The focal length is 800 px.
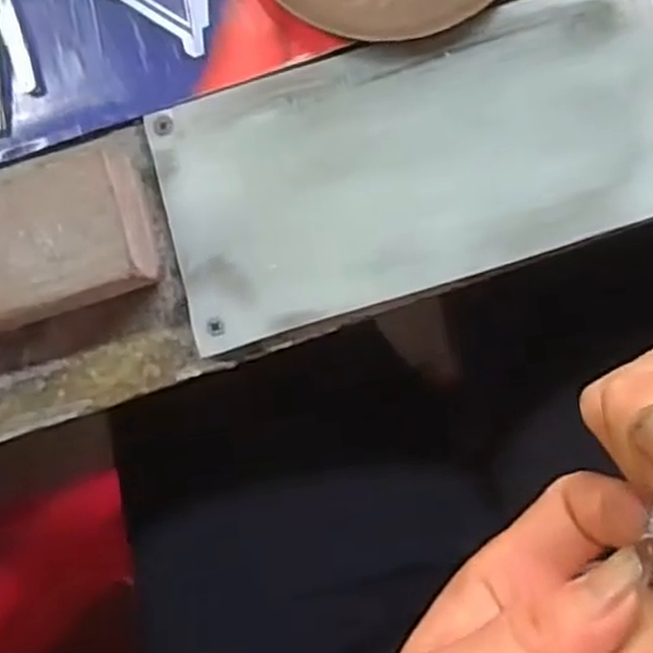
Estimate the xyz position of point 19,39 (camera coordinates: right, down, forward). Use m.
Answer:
(-0.122, -0.114, 0.309)

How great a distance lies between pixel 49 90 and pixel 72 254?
0.08 m

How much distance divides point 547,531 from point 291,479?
0.26 metres

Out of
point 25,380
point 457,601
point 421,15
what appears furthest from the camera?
point 25,380

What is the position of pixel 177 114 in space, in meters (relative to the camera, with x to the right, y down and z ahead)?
(-0.056, -0.081, 0.296)

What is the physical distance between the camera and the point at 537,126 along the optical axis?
11.15 inches

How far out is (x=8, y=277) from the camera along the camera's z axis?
0.28 m

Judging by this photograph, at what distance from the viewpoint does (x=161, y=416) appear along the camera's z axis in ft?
1.47

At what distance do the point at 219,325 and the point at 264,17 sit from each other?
120 mm

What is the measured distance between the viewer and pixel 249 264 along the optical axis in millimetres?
292

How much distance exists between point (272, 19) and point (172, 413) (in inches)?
9.18

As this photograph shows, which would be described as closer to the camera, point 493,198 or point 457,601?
point 457,601

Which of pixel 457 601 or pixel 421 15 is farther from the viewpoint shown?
pixel 421 15

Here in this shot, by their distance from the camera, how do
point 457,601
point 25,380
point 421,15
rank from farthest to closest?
point 25,380 → point 421,15 → point 457,601

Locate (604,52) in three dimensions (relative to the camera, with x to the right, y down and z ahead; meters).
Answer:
(0.102, -0.100, 0.278)

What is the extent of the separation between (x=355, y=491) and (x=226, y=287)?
0.767ft

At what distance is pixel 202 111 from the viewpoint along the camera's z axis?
0.29 m

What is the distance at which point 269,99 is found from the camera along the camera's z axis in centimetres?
29.2

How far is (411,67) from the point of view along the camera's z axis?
28.8 cm

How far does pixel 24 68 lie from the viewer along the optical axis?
0.31 metres

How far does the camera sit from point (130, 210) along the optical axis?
287 millimetres

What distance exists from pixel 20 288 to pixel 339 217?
11.3cm
